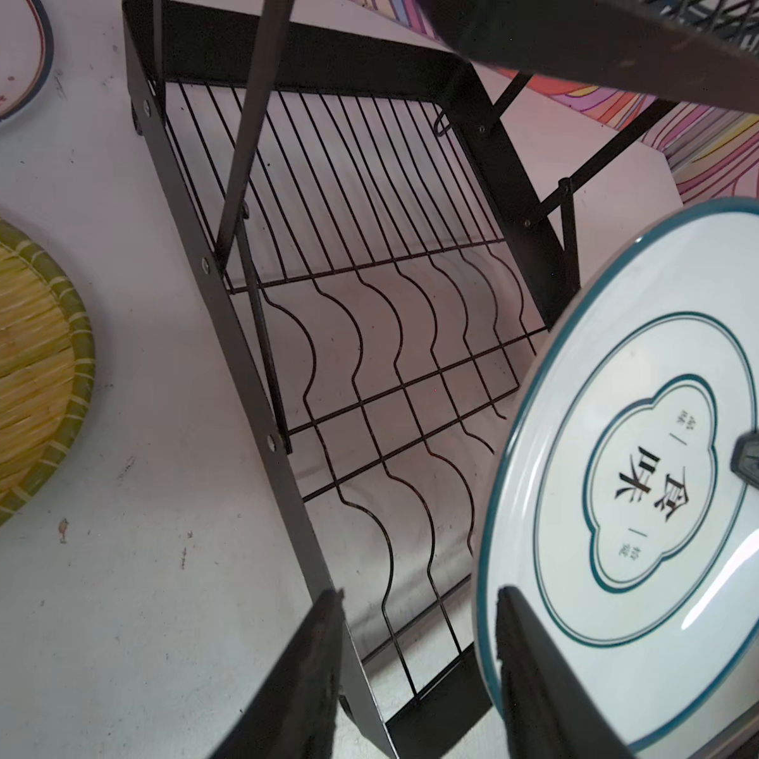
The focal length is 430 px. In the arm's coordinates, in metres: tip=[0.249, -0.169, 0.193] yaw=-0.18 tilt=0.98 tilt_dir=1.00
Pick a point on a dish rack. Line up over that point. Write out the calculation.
Dish rack: at (384, 270)
Spot straight below the gripper: (253, 591)
Gap right in the image ≈ 0.066 m
Gap up in the image ≈ 0.216 m
Image right, in the arm's axes = (cos(yaw), sin(yaw)) = (cos(-0.18), sin(-0.18)) = (0.984, -0.179)
Image up, in the arm's axes = (-sin(yaw), cos(yaw)) = (0.179, 0.984)
Move = gap right × image right + gap up × image up = 0.066 × (0.984, -0.179) + 0.216 × (0.179, 0.984) = (0.104, 0.201) m
Target = tip + move = (0.249, -0.169) + (0.104, 0.201) = (0.353, 0.032) m
Length of the move = √(0.104² + 0.201²) = 0.226 m
Lined up to begin with (within 0.02 m)? 0.226 ≥ 0.02, so no
